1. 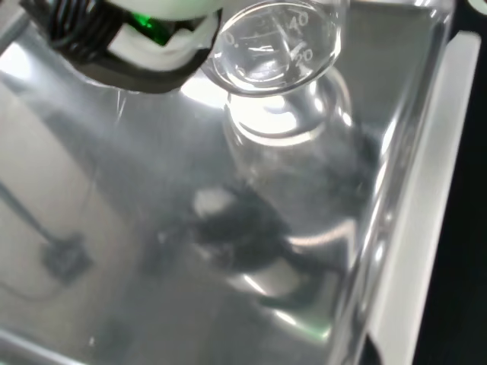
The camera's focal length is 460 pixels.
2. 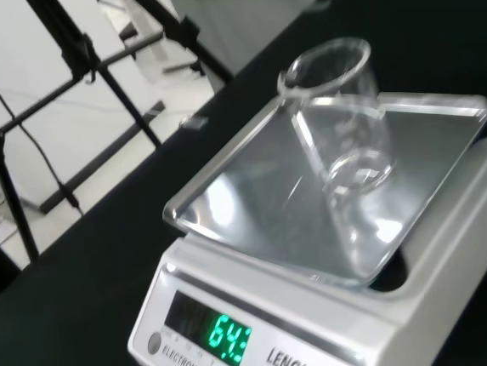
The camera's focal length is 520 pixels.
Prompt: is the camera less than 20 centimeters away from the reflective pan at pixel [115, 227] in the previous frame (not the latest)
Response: yes

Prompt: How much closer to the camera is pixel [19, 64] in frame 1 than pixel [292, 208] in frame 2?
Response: 14.8 centimeters

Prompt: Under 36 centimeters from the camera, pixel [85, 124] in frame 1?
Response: yes

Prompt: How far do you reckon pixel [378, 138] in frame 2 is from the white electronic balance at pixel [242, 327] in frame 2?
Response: 15.6 centimeters

